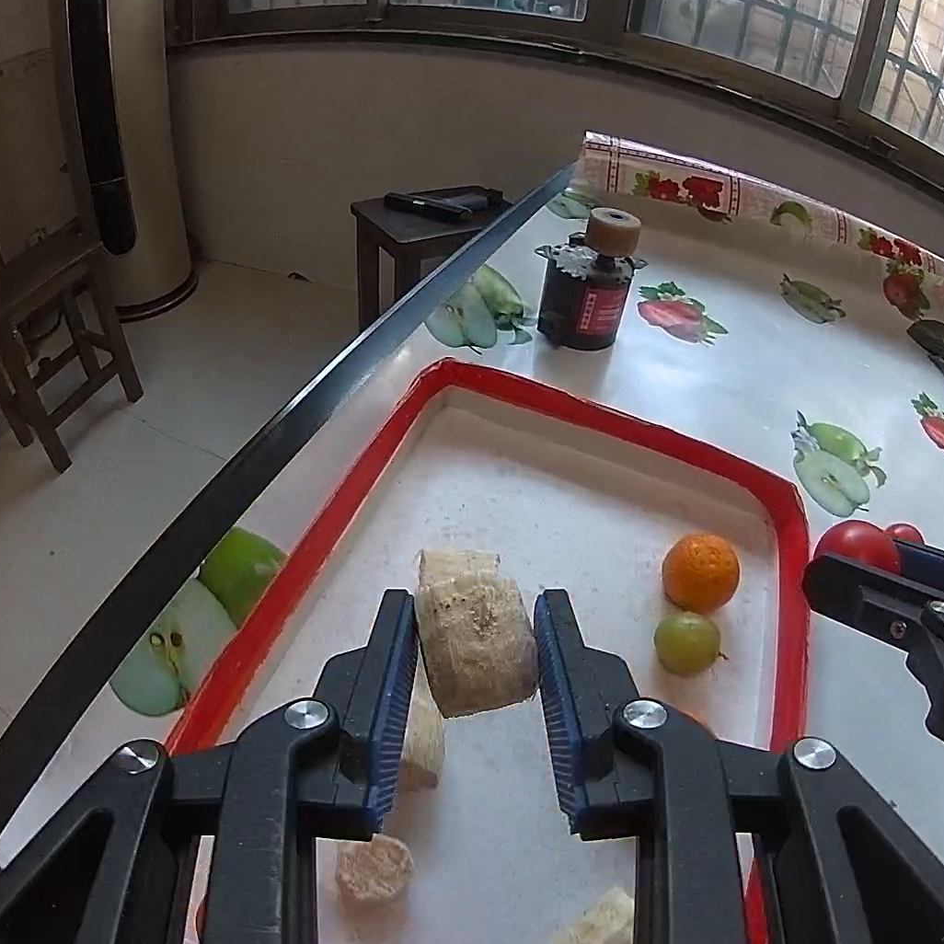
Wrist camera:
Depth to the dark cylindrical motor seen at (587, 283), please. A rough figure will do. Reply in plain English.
340 mm, roughly.
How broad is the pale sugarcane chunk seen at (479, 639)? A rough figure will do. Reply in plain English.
Best guess: 23 mm.
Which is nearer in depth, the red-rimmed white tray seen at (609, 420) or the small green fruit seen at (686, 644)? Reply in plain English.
Looks like the small green fruit.
